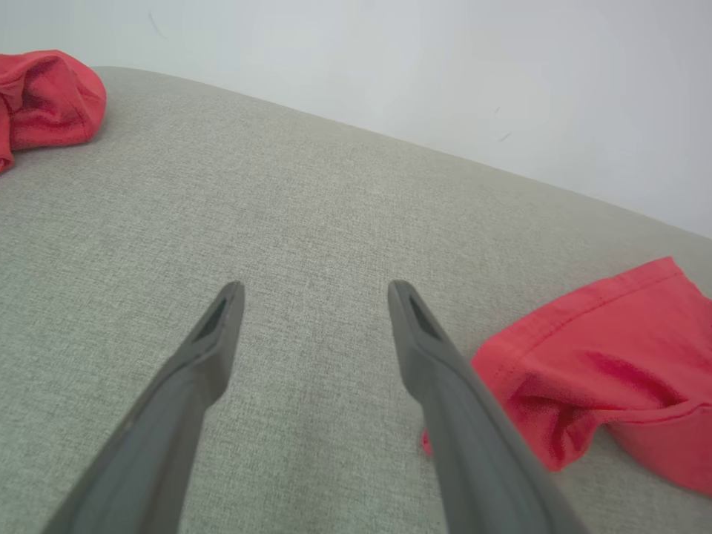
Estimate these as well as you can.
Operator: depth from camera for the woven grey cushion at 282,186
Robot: 27.7 centimetres, roughly.
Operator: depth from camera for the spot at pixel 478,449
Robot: 6.4 centimetres, roughly.
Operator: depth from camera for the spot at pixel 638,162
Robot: 63.3 centimetres, roughly.
